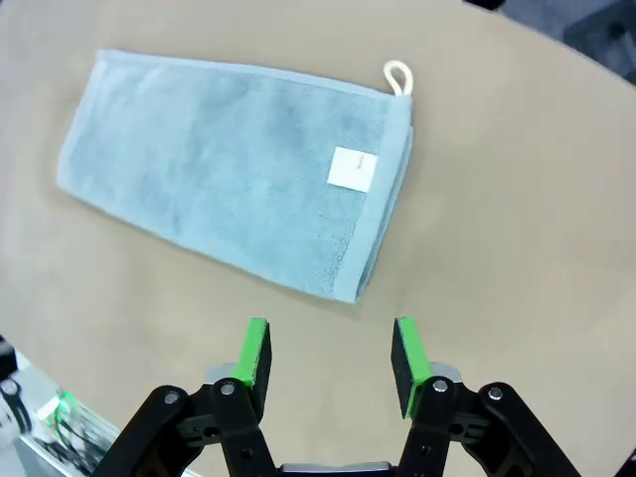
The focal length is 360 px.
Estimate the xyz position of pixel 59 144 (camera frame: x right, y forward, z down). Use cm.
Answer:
(-32.6, 35.3, -12.7)

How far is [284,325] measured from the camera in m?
0.327

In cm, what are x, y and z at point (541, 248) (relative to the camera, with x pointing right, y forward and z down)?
(19.1, 27.1, 0.3)

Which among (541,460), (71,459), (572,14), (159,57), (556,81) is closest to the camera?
(541,460)

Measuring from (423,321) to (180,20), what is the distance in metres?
0.380

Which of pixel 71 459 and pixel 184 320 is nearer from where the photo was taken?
pixel 184 320

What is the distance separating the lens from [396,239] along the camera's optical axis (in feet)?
0.970

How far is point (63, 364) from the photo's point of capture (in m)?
0.412

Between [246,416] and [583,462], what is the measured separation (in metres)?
0.441

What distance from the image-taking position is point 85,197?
1.140 ft

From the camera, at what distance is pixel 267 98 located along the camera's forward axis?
29.6cm

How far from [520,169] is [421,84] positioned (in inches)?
4.28

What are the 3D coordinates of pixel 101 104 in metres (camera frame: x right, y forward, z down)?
(-0.246, 0.332, -0.159)

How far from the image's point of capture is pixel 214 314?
0.340 m

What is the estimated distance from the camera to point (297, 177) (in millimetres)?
302

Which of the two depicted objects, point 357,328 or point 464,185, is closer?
point 464,185

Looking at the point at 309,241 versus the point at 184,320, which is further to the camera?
the point at 184,320

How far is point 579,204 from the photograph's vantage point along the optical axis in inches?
10.16

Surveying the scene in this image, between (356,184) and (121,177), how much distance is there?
0.804 feet

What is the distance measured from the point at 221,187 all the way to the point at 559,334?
1.129 feet

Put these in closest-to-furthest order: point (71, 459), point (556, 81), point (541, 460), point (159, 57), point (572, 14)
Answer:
point (541, 460)
point (556, 81)
point (159, 57)
point (71, 459)
point (572, 14)

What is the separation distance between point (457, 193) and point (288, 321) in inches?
7.35

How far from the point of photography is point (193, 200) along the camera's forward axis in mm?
324
